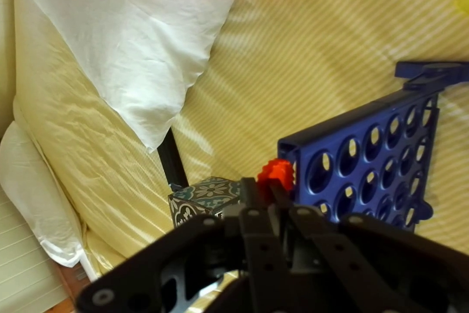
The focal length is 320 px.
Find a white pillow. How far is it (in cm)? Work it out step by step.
Position in the image: (34, 194)
Edges: (1, 139), (77, 262)
Span in the image = sqrt((77 - 1)^2 + (262 - 139)^2) = 145 px
Actual span: about 64.5 cm
Depth = focal length * actual span / span in the image = 320 * 64.5 / 145 = 142.3 cm
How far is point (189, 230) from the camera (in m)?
0.113
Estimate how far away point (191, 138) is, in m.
0.613
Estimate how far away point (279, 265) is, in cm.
8.9
